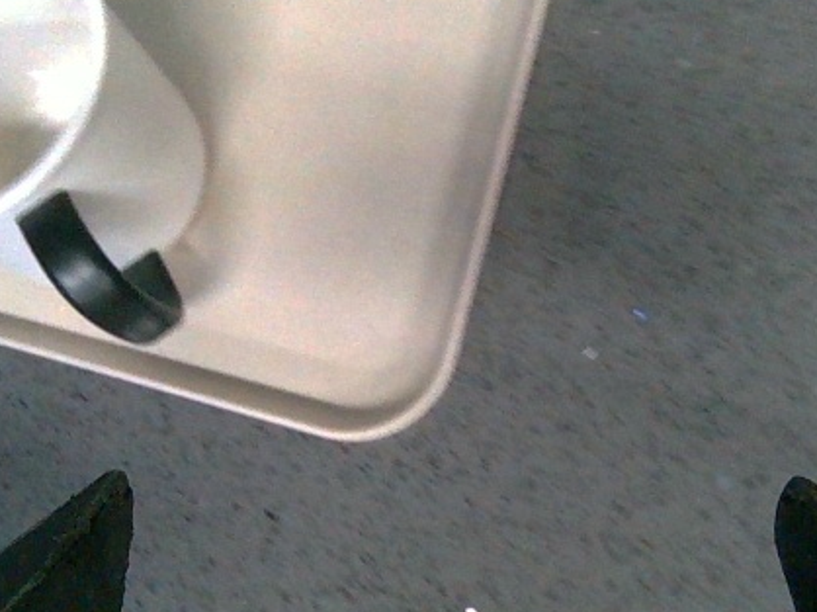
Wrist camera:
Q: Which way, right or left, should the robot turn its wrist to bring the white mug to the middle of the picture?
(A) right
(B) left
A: (B) left
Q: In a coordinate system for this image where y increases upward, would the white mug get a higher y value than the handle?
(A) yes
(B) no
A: (A) yes
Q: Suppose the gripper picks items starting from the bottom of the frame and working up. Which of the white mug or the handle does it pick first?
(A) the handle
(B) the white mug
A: (A) the handle
